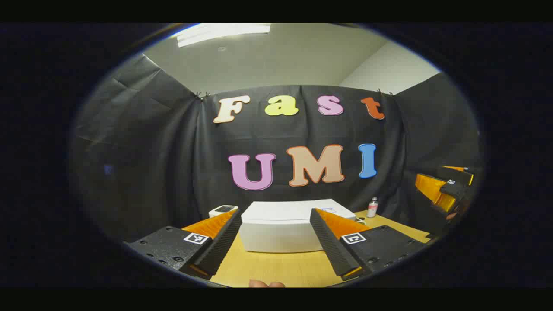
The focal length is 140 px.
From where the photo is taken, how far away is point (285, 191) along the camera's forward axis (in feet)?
2.41

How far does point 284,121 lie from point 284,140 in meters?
0.13

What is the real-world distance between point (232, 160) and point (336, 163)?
1.936ft

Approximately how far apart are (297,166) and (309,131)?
0.23 m

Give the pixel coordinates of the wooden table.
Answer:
(281, 268)

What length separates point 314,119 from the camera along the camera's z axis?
0.75 metres

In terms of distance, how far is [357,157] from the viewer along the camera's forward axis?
0.74 metres

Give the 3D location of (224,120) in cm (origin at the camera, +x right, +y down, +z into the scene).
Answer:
(-32.6, -26.2, 76.8)

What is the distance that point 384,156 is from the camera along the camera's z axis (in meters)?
0.70

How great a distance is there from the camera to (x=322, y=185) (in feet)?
2.40

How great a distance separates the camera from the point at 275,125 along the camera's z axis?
76.2 centimetres

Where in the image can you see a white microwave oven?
(283, 224)

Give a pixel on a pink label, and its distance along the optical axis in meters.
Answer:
(372, 207), 0.554 meters

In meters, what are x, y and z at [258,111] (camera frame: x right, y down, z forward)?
(-0.119, -0.319, 0.768)

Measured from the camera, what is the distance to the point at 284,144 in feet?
2.47

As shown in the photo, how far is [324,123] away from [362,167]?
14.94 inches

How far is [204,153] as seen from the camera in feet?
2.48
